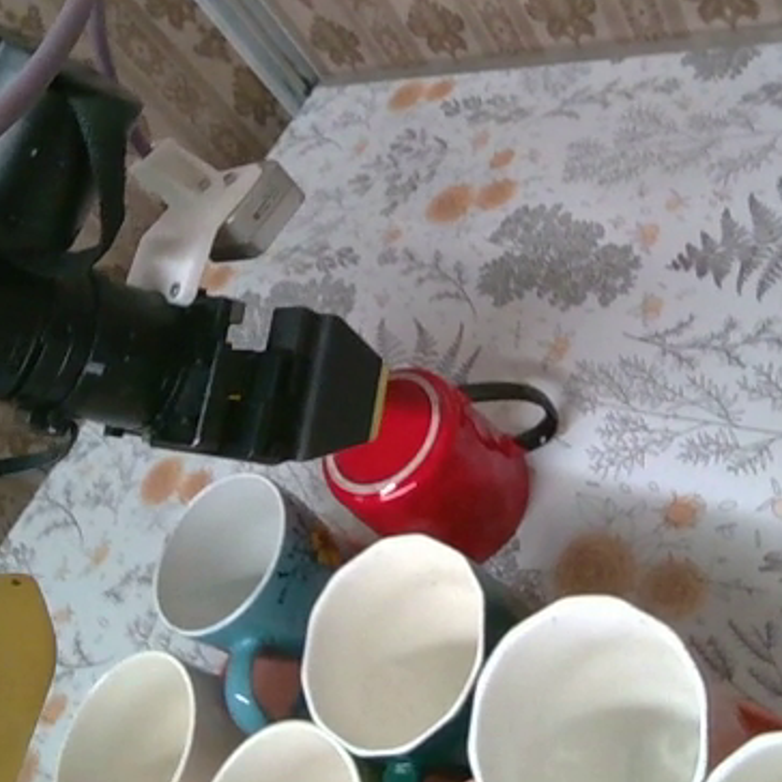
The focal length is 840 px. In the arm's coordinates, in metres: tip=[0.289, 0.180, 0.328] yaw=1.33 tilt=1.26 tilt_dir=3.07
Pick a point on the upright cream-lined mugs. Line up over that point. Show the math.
Upright cream-lined mugs: pixel (392, 645)
Spot straight below the gripper: below the picture
Error right in the picture ≈ -0.154 m
Error up in the picture ≈ 0.103 m
Picture right, in the arm's axes = (cos(yaw), sin(yaw)) = (cos(1.33), sin(1.33)) = (0.238, 0.971)
Picture up, in the arm's axes = (-sin(yaw), cos(yaw)) = (-0.971, 0.238)
Move = error right · picture right + error up · picture up = -0.154 · (0.238, 0.971) + 0.103 · (-0.971, 0.238) = (-0.137, -0.125) m
Target = tip + move = (0.289, 0.180) + (-0.137, -0.125) = (0.152, 0.055) m
Distance to move = √((-0.137)² + (-0.125)²) = 0.185 m
Lined up before the move (within 0.02 m)? 0.185 ≥ 0.02, so no
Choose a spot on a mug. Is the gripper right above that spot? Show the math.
Mug: pixel (432, 467)
Spot straight below the gripper: below the picture
Error right in the picture ≈ -0.135 m
Error up in the picture ≈ 0.187 m
Picture right, in the arm's axes = (cos(yaw), sin(yaw)) = (cos(1.33), sin(1.33)) = (0.238, 0.971)
Picture up, in the arm's axes = (-sin(yaw), cos(yaw)) = (-0.971, 0.238)
Move = error right · picture right + error up · picture up = -0.135 · (0.238, 0.971) + 0.187 · (-0.971, 0.238) = (-0.214, -0.087) m
Target = tip + move = (0.289, 0.180) + (-0.214, -0.087) = (0.075, 0.093) m
Distance to move = √((-0.214)² + (-0.087)²) = 0.231 m
Lined up (within 0.02 m)? 0.231 ≥ 0.02, so no
